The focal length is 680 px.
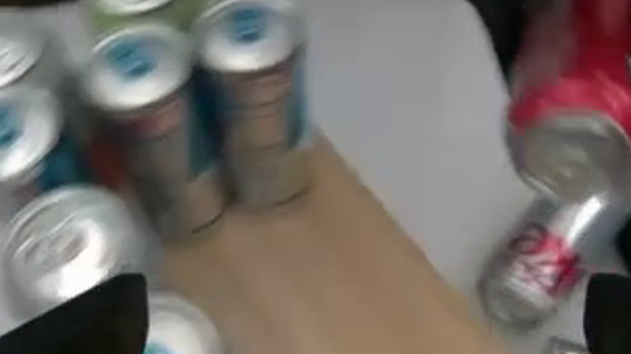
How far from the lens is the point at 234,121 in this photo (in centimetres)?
33.6

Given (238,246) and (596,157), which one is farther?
(238,246)

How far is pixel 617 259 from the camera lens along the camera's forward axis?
21.72 inches

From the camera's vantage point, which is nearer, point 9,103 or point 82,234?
point 82,234

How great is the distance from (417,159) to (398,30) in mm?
159

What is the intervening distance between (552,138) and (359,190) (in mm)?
141

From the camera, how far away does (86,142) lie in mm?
329

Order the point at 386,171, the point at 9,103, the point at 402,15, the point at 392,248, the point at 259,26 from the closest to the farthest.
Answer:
1. the point at 9,103
2. the point at 259,26
3. the point at 392,248
4. the point at 386,171
5. the point at 402,15

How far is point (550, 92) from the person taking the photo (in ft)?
1.00

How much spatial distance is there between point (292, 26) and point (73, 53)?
43.9 cm

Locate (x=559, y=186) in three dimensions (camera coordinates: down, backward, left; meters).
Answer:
(0.004, -0.324, -0.116)

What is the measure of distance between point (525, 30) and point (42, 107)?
0.784ft

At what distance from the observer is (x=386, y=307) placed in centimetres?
38.2

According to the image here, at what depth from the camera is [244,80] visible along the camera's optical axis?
310 mm

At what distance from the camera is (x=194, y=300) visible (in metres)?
0.39

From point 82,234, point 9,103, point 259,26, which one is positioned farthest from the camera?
point 259,26

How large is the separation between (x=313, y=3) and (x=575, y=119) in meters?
0.46

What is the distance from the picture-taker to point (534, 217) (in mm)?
511

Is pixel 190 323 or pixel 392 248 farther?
pixel 392 248

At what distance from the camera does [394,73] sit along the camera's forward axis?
0.66 meters

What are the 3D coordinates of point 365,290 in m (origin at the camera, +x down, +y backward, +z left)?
(0.065, -0.387, -0.028)

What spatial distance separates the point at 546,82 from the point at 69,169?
21.8cm

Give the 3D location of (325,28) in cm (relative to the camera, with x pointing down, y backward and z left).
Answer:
(-15.4, -69.8, -1.0)
